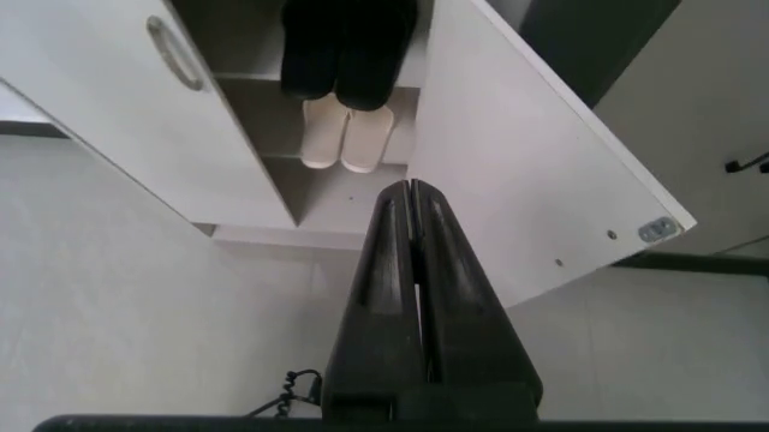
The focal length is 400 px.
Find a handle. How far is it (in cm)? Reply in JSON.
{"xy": [156, 28], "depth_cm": 37.2}
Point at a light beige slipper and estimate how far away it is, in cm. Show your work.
Pixel: (369, 125)
Edges: (346, 131), (386, 144)
Apparent size = sqrt((386 - 346)**2 + (144 - 131)**2) = 42 px
True size ~ 8.6 cm
Depth = focal length * true size / apparent size = 400 * 8.6 / 42 = 81.9 cm
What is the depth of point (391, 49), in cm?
57.1
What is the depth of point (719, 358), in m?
1.00
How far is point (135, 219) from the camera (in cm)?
116.1
